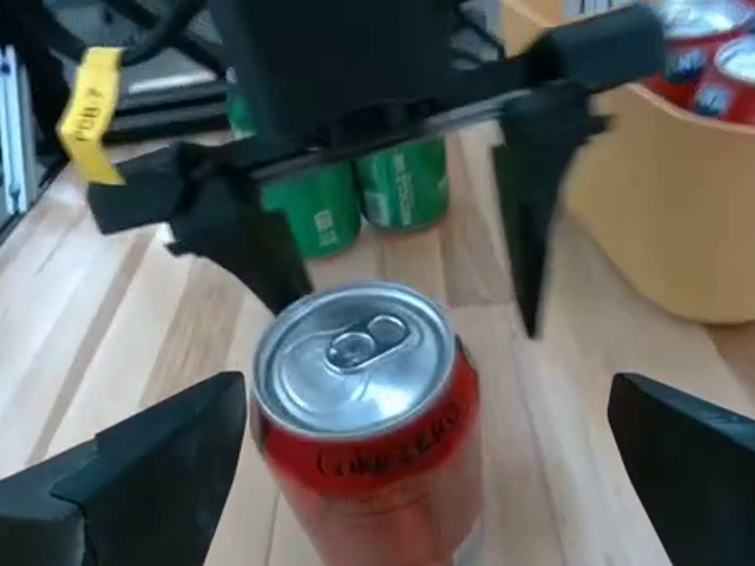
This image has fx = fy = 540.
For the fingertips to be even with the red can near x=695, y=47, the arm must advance 18.2 centimeters.
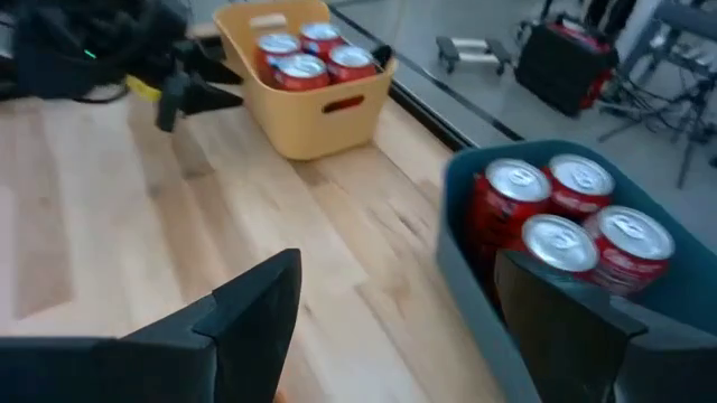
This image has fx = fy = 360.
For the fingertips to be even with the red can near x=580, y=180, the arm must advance 22.1 centimeters.
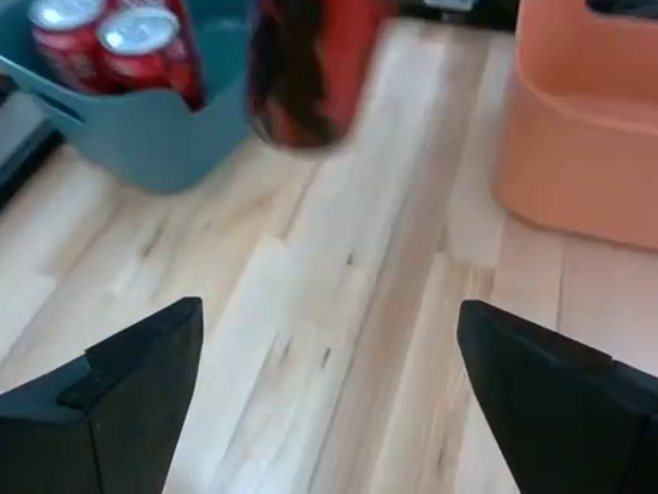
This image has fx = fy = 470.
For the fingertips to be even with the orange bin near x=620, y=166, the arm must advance 18.3 centimeters.
